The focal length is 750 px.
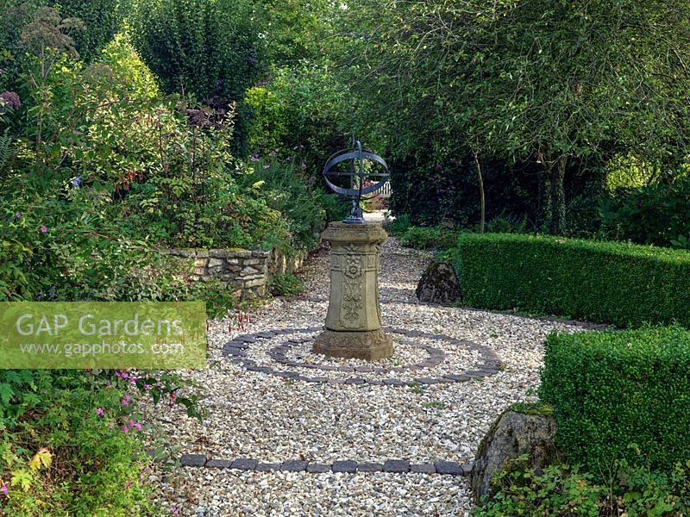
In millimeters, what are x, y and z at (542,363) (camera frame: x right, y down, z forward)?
(1676, 891, 6355)

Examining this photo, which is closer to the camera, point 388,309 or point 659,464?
point 659,464

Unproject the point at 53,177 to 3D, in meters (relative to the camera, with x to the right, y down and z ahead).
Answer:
(-1.41, -0.39, 3.61)

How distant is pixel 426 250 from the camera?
48.1ft

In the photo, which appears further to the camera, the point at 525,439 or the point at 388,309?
the point at 388,309

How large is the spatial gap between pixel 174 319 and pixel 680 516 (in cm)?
259

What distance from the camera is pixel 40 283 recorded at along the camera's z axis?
3.44 m

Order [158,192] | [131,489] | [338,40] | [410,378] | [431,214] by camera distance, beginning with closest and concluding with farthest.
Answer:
[131,489] → [410,378] → [158,192] → [338,40] → [431,214]

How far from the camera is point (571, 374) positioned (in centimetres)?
344

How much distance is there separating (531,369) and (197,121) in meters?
6.44

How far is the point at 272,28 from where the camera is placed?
80.7 feet

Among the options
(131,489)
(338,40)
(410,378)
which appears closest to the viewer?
(131,489)

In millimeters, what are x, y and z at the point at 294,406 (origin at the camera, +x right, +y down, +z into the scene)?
(-345, 1010, 5105)

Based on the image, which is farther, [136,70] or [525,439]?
[136,70]

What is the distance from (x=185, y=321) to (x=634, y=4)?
23.9 ft

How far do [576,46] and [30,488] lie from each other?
791 cm

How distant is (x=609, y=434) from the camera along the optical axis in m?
3.37

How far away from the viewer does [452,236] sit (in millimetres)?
14398

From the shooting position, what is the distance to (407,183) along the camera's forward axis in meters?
16.8

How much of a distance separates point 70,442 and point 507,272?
6595mm

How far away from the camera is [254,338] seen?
23.4ft

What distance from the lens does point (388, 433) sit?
181 inches

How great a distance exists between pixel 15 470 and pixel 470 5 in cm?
840
